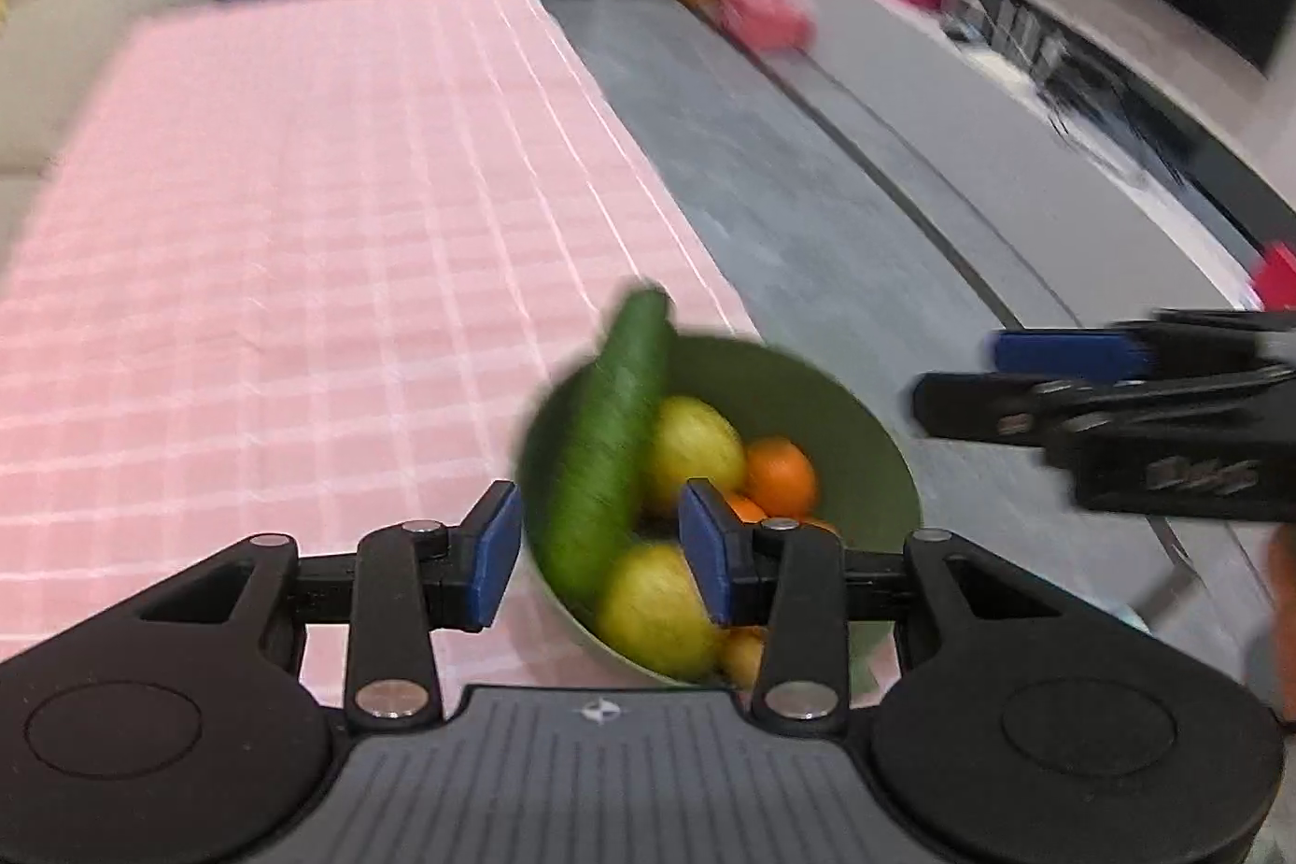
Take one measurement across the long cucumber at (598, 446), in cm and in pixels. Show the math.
Physical size ≈ 3.9 cm
Opposite edges: (564, 438), (651, 460)
Size in pixels = √((651 - 564)² + (460 - 438)²) = 90 px
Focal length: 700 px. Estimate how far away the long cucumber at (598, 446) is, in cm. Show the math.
Depth = focal length · physical size / size in pixels = 700 · 3.9 / 90 = 30.3 cm
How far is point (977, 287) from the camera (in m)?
1.262
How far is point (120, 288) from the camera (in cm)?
42.6
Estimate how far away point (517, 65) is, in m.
0.740
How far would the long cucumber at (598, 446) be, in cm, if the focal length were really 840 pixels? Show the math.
Depth = focal length · physical size / size in pixels = 840 · 3.9 / 90 = 36.4 cm
